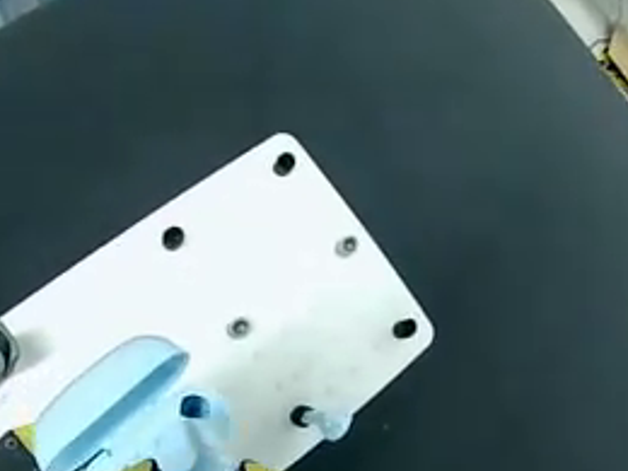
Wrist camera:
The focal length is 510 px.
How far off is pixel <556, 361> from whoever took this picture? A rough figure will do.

About 0.35 m.

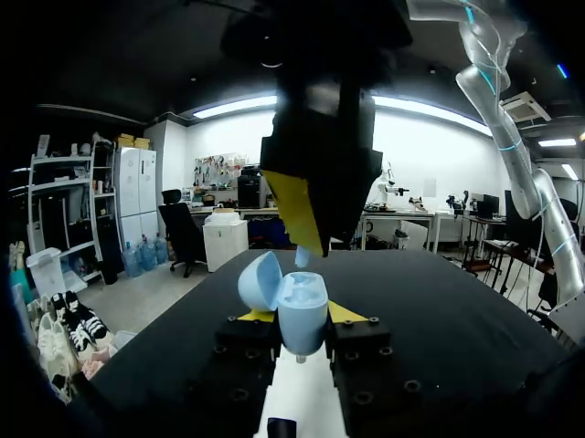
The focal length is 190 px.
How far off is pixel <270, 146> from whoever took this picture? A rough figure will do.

About 0.06 m.

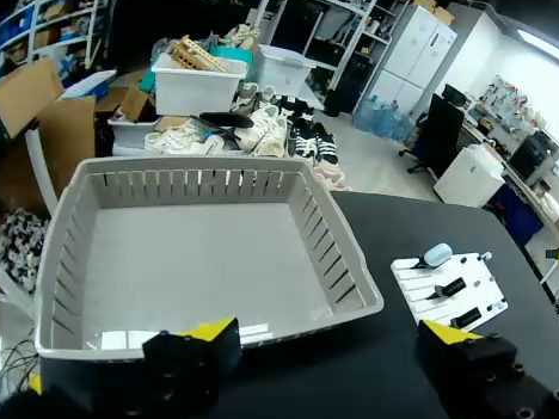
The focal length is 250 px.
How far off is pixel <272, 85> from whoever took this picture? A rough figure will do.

About 1.29 m.

